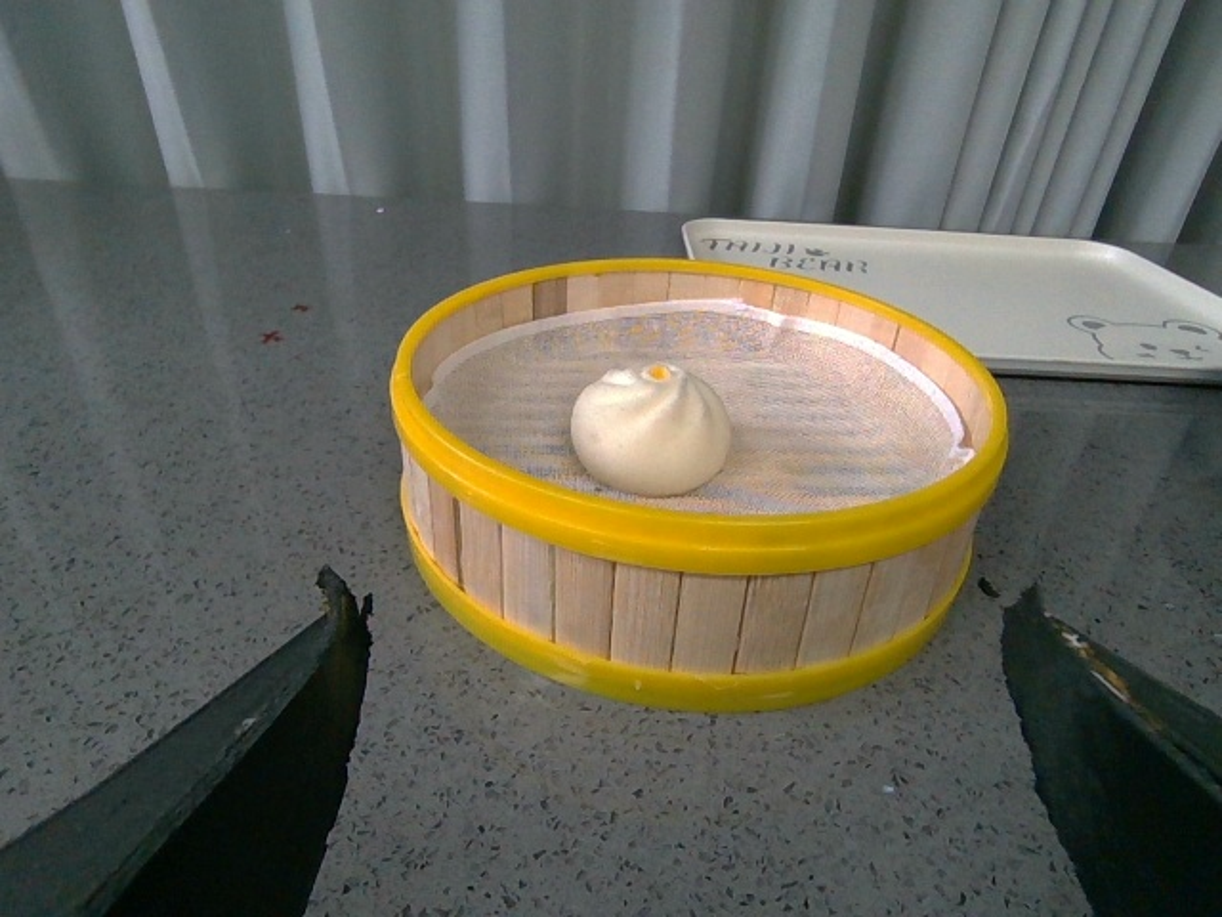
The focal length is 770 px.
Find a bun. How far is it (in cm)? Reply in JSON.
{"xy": [653, 426], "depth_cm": 25.9}
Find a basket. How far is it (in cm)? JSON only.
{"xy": [552, 574], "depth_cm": 20.9}
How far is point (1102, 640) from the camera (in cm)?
25.7
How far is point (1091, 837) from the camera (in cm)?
8.4
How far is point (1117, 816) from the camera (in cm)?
8.0
